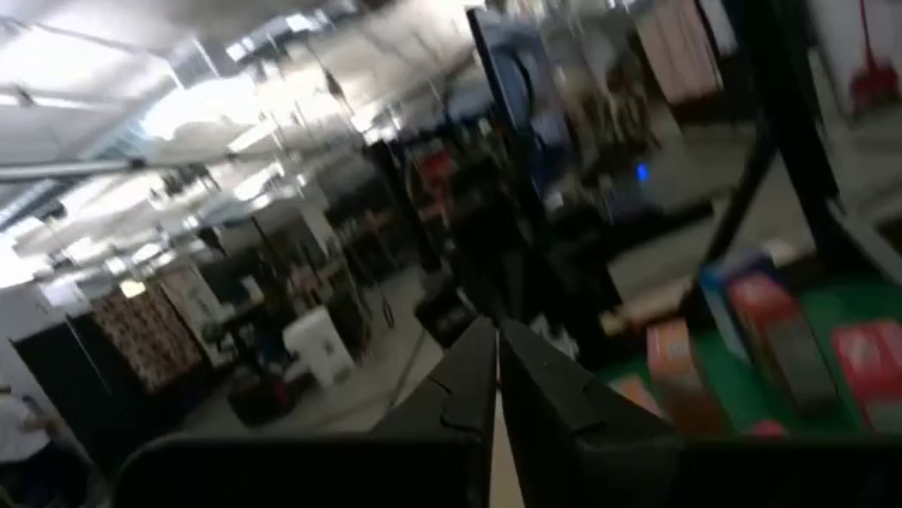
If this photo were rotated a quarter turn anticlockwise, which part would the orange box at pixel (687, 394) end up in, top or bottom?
Top

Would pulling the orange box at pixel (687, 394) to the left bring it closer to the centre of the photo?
Yes

